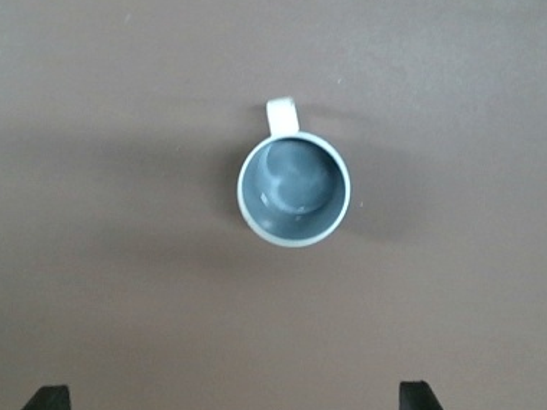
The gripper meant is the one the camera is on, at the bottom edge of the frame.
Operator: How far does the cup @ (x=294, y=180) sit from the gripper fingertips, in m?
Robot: about 0.344 meters
